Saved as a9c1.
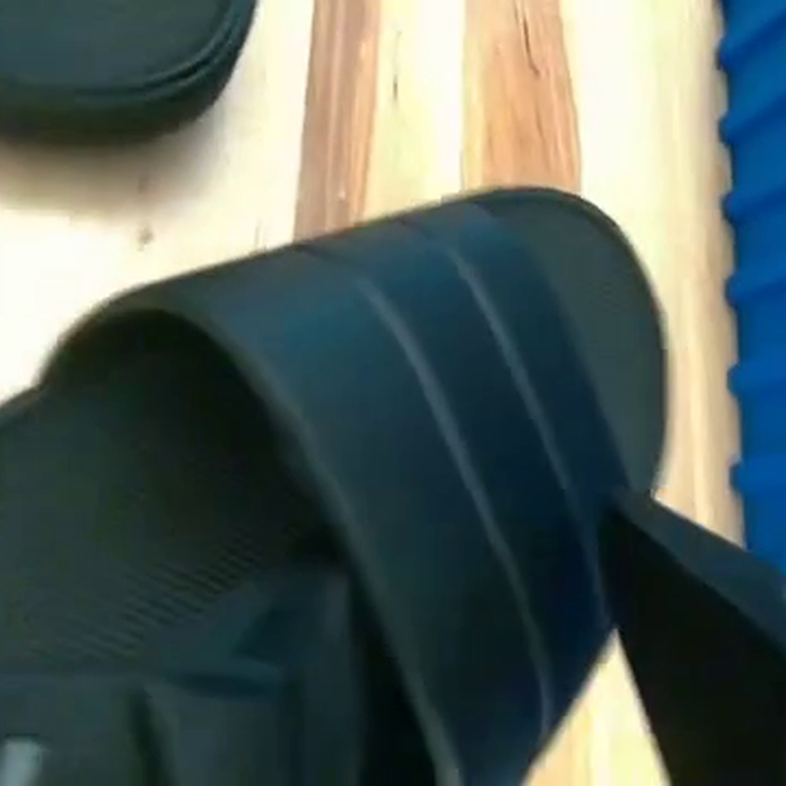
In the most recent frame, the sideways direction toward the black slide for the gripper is left.
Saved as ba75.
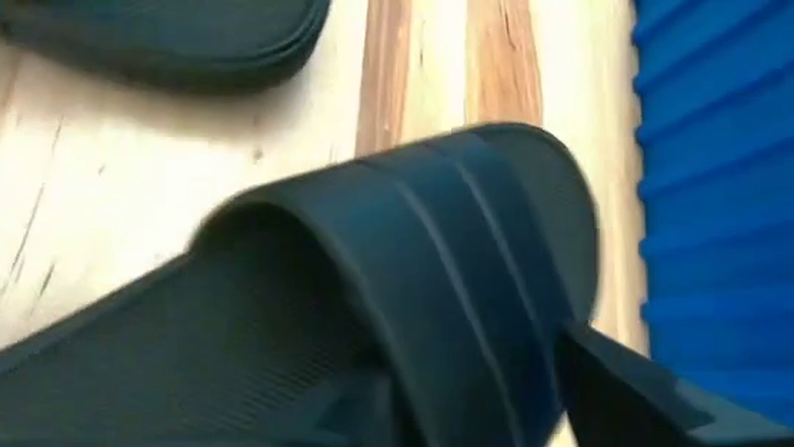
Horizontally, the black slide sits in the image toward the left.
